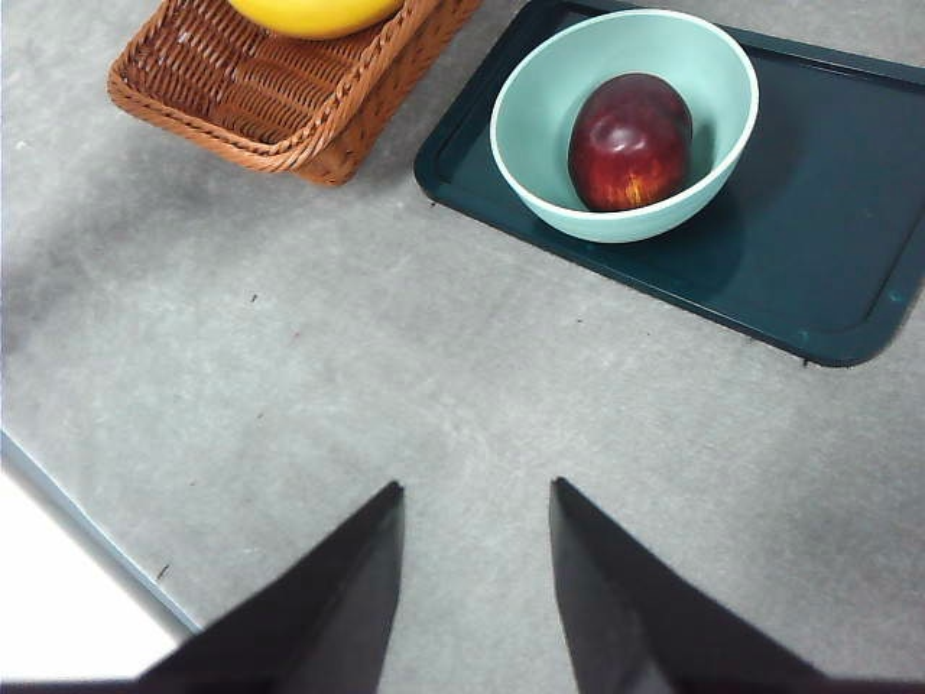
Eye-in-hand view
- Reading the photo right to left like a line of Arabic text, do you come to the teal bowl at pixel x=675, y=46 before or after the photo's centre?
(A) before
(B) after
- A
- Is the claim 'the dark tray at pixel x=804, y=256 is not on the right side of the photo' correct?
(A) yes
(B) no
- B
